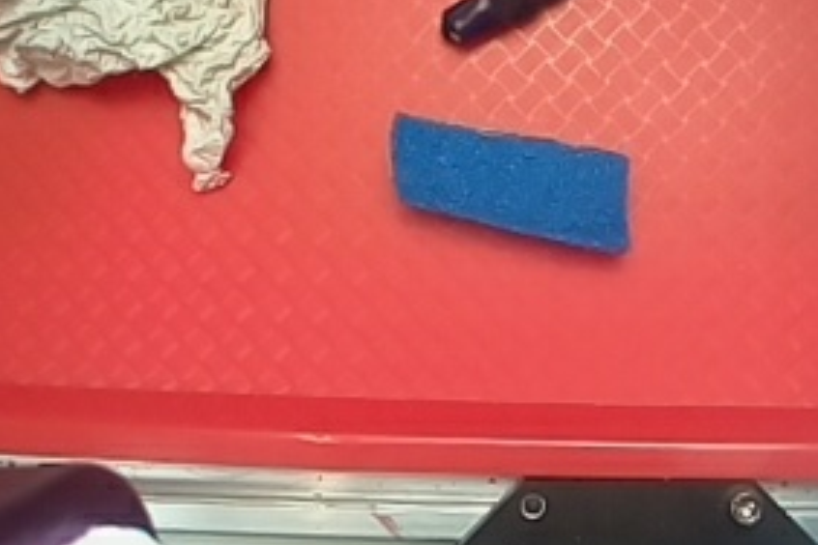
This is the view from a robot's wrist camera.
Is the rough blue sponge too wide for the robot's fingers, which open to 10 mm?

yes

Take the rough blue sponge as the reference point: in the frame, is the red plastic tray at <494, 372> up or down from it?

down

